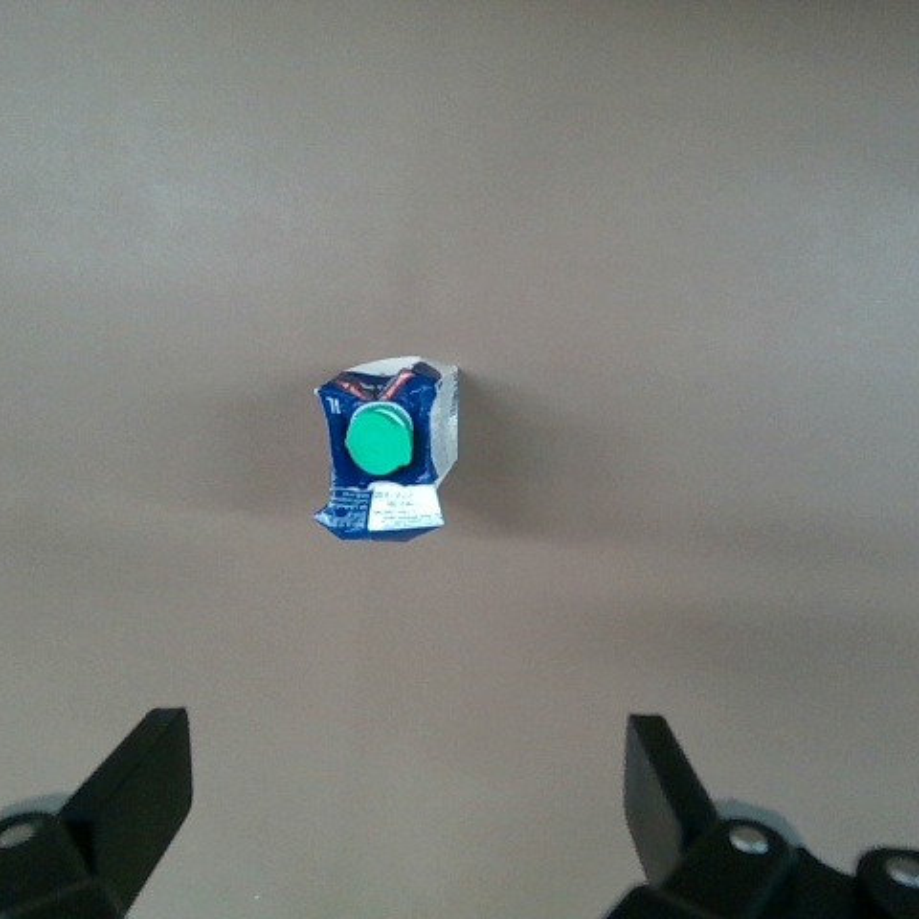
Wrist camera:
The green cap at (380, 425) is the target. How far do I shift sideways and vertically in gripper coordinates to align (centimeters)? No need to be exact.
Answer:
3 cm to the left; 6 cm up
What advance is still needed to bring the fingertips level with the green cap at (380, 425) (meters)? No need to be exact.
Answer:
0.19 m
